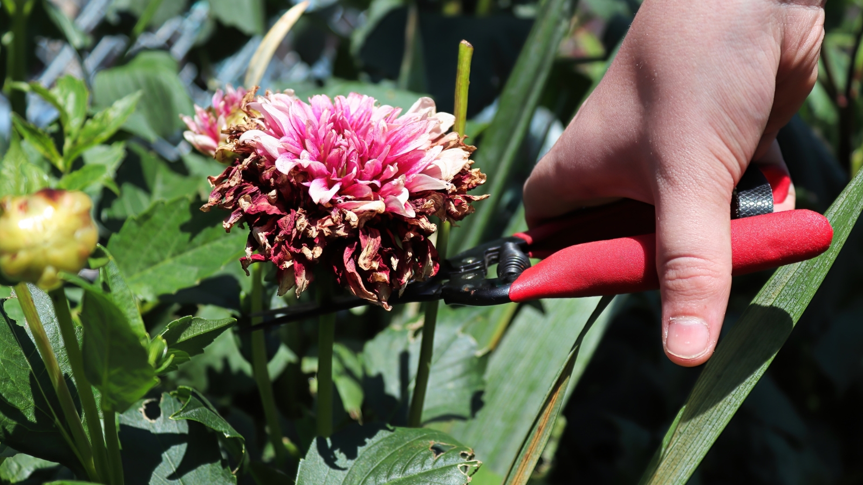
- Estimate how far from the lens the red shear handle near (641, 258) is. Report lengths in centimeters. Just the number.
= 23.9
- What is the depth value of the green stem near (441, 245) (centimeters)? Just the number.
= 27.2
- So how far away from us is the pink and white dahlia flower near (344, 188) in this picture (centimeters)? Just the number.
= 23.0
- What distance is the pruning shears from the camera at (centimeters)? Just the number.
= 24.2
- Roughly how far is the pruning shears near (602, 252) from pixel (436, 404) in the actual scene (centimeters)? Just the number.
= 12.0
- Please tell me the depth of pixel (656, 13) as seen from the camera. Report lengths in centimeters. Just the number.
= 22.9
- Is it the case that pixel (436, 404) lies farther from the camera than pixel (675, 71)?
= Yes.
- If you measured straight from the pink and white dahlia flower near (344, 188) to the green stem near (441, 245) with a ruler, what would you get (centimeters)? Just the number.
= 5.4
